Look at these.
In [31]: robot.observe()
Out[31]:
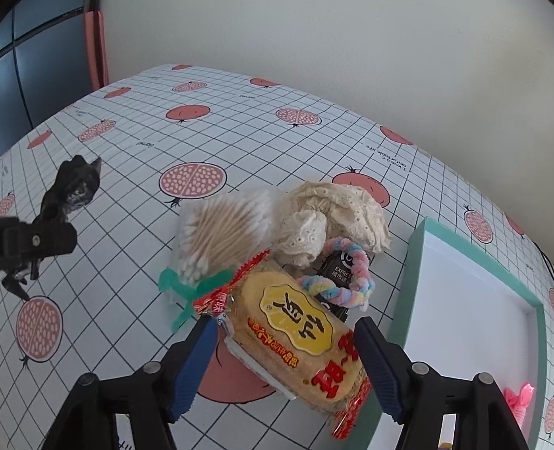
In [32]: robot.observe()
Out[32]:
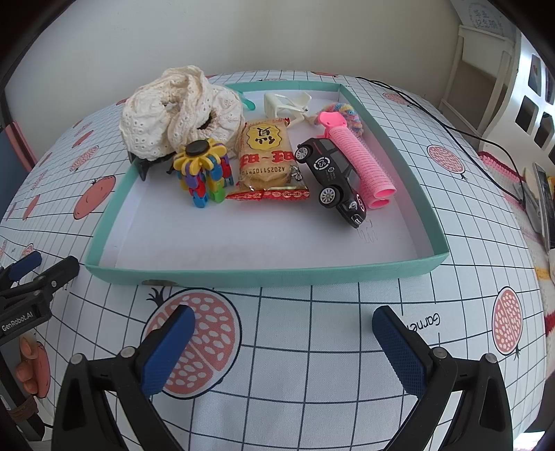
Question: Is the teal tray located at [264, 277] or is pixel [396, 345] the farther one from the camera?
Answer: teal tray located at [264, 277]

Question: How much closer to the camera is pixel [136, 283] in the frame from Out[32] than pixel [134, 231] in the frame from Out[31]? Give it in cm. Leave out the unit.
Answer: 7.7

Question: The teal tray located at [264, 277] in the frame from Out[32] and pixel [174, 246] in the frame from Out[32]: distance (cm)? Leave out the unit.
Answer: 7.4

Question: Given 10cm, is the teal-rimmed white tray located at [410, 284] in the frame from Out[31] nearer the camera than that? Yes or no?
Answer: No

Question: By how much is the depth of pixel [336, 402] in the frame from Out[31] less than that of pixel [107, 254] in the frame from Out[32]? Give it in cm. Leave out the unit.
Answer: 3.1

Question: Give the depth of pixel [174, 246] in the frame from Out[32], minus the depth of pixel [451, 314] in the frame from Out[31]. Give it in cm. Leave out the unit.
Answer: -3.4

